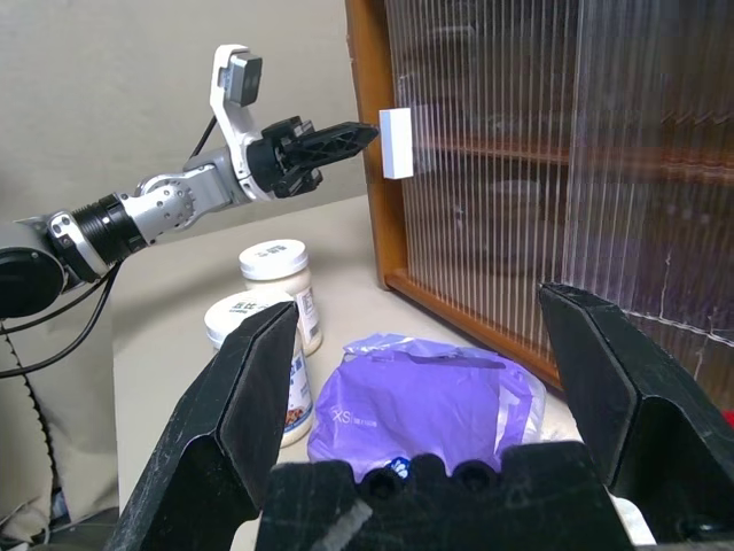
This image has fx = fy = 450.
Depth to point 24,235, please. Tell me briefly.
The z-distance from the camera to point 24,235 is 34.3 centimeters.
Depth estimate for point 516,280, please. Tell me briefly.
Relative to the camera, point 516,280 sits at a depth of 31.9 centimeters.
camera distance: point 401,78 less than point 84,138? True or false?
True
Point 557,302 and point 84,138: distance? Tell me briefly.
The Euclidean distance from point 557,302 to point 84,138 measures 94.7 centimeters.
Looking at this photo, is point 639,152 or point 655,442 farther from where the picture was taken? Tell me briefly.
Between point 639,152 and point 655,442, the more distant from the lens is point 639,152.
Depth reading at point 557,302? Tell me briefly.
The camera is separated from point 557,302 by 9.7 centimeters.
